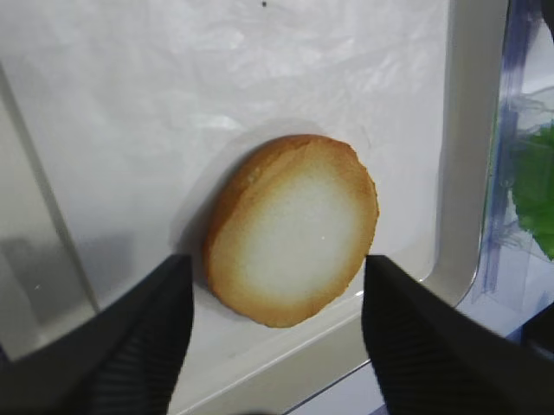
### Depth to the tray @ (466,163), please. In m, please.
Around 0.255 m.

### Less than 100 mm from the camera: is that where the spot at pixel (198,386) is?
No.

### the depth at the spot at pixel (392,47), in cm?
Around 21.4 cm.

